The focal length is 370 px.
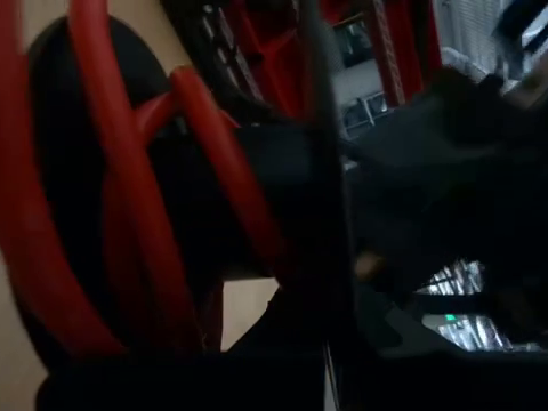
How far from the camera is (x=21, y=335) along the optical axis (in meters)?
0.142

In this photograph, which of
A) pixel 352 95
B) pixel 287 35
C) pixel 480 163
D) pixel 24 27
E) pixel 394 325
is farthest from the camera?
pixel 352 95

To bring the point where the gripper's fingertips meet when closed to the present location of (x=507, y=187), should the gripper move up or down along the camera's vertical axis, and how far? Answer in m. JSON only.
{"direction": "up", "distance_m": 0.027}

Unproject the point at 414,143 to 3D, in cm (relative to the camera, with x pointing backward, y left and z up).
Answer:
(-12.9, -5.0, 2.2)

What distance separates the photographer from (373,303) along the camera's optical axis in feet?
0.242

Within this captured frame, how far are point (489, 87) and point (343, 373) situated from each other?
12.9 centimetres

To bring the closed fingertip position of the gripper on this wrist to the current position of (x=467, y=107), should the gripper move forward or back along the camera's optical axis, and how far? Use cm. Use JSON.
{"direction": "forward", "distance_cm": 3.5}

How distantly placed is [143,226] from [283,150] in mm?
39

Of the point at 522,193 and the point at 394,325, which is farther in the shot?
the point at 522,193

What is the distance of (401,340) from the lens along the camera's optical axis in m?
0.060

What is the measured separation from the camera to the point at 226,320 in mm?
306

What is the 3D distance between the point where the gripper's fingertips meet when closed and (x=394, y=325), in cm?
4.5

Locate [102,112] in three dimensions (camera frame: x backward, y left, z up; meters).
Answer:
(-0.073, 0.033, 0.018)

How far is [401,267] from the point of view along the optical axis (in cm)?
16.0

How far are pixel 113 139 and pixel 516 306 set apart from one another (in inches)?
7.17

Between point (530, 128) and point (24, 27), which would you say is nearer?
point (530, 128)

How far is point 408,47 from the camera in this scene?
5.689ft

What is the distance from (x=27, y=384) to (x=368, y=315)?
0.451ft

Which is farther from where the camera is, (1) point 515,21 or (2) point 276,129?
(1) point 515,21

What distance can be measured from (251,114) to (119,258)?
1.440ft

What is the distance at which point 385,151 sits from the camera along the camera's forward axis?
4.89 inches

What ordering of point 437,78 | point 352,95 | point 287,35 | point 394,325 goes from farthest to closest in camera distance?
point 352,95, point 287,35, point 437,78, point 394,325

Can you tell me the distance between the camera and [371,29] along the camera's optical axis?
172.1 centimetres

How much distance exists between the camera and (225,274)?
10.4 centimetres

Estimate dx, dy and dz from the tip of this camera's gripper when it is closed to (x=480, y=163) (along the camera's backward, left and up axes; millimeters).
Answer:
(-23, -61, 35)

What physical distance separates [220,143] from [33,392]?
12.8cm

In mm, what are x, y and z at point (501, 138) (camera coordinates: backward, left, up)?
(-137, -87, 25)
